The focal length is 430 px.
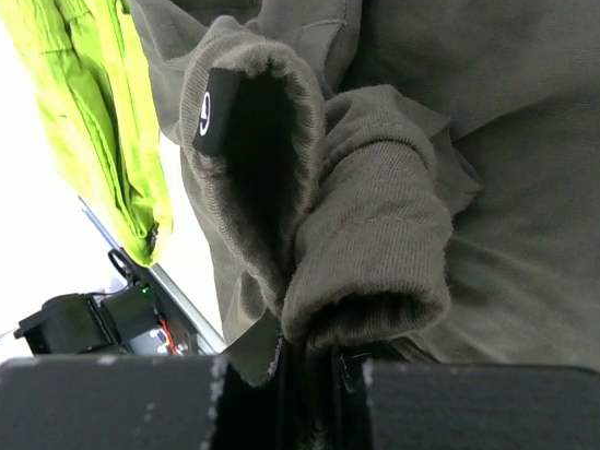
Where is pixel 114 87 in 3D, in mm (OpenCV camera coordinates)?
(-171, -126, 390)

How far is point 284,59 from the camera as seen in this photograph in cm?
10.6

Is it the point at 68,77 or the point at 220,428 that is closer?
the point at 220,428

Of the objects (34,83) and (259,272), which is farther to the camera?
(34,83)

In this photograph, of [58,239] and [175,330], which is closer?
[175,330]

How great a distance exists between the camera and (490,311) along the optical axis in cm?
18.4

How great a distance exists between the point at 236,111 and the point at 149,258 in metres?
0.398

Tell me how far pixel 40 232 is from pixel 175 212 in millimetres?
460

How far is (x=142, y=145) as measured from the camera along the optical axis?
1.341 feet

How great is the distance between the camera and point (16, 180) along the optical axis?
2.231 feet

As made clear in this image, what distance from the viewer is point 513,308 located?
0.583 feet

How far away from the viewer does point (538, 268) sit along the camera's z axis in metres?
0.167

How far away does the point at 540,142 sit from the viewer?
0.501 ft

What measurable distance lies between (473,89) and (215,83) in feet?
0.335

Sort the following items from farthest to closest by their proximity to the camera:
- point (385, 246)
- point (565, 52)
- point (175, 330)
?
point (175, 330) → point (565, 52) → point (385, 246)

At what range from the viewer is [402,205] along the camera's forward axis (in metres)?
0.103

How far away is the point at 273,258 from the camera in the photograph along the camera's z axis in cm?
12.1

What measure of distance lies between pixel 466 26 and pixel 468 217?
0.250ft

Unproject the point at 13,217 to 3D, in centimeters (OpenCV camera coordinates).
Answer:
(-47.8, -1.2, 70.6)

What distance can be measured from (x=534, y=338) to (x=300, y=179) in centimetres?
13.3

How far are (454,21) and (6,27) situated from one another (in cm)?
53.5

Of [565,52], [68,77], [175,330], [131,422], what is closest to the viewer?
[131,422]

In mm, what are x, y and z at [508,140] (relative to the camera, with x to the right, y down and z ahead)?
(81, -33, 159)
